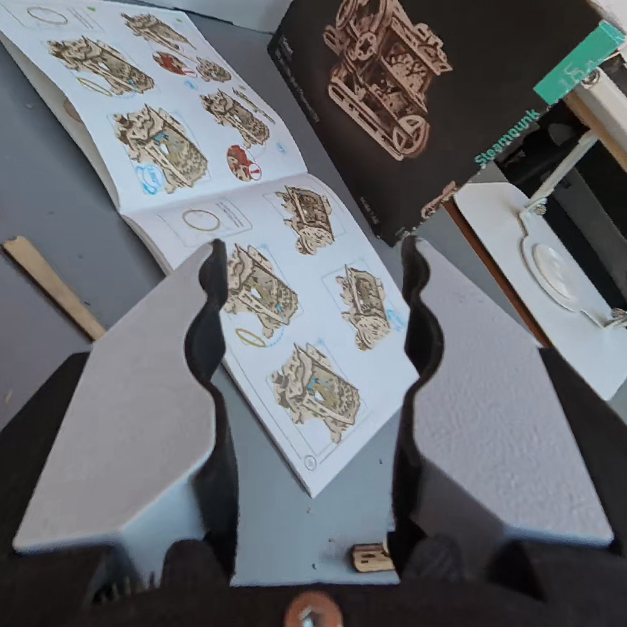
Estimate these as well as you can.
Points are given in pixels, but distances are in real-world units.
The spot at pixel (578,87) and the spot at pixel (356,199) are 7.0 inches apart.
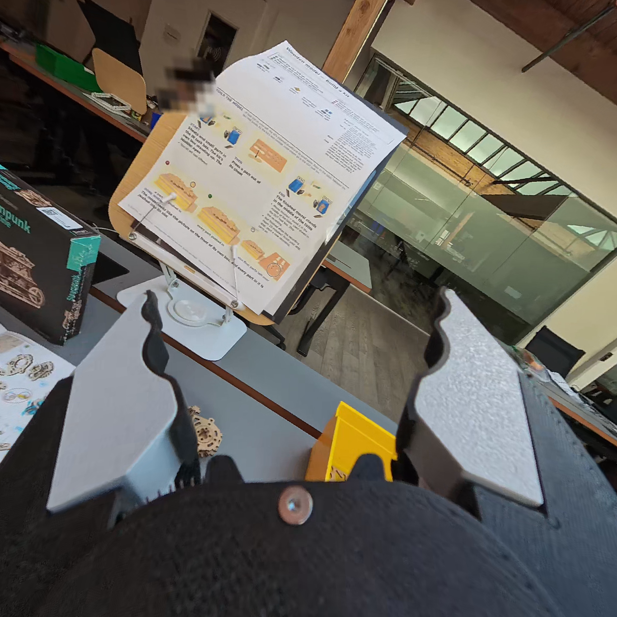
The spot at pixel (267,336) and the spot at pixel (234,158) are 65.0 inches apart.
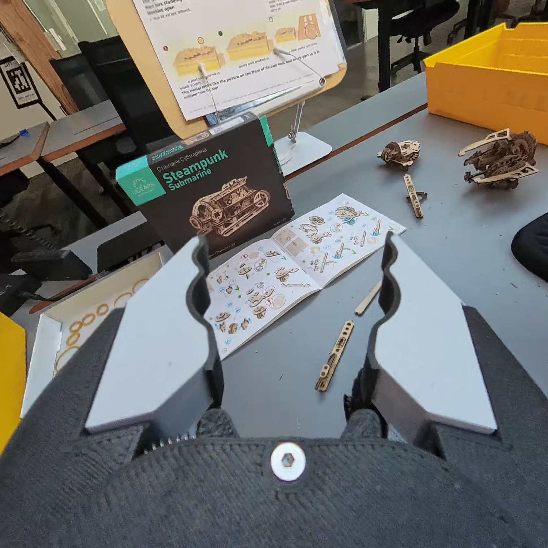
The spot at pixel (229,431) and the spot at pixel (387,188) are 19.0 inches apart.
